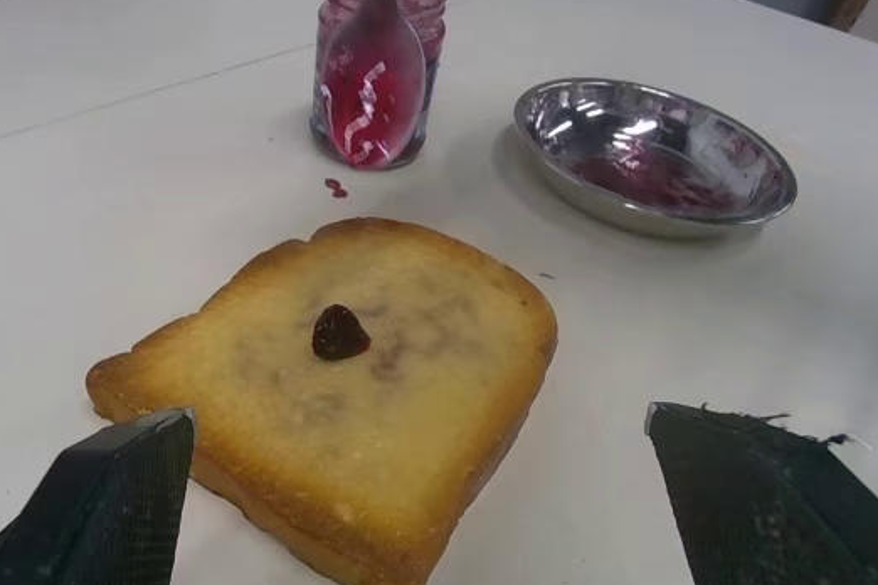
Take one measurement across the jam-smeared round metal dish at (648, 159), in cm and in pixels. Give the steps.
True size ≈ 13.4 cm
Endpoints: (515, 122), (793, 201)
Size in pixels = √((793 − 515)² + (201 − 122)²) = 289 px
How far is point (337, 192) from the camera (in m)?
0.303
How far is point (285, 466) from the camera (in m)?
0.178
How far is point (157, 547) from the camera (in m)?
0.086
